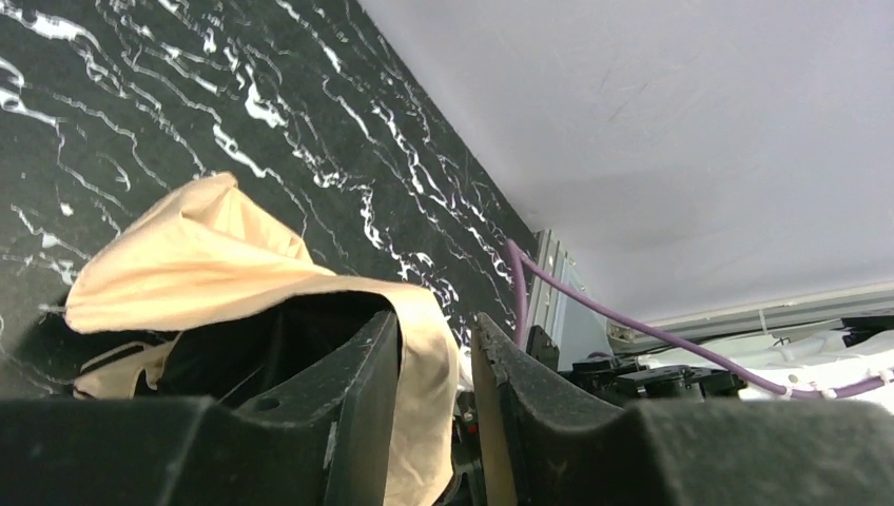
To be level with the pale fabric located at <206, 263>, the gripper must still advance 5.5 centimeters.
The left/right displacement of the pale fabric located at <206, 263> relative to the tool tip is 10.9 centimeters left.
